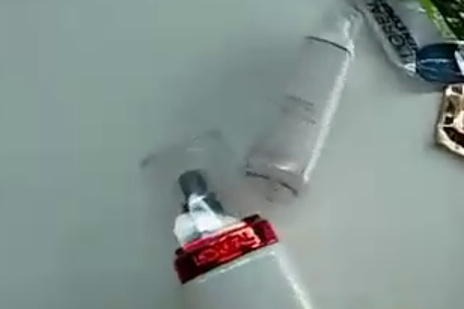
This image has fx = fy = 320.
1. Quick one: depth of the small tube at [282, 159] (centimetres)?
Approximately 13.0 centimetres
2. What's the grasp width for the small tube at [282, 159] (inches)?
Approximately 0.9 inches
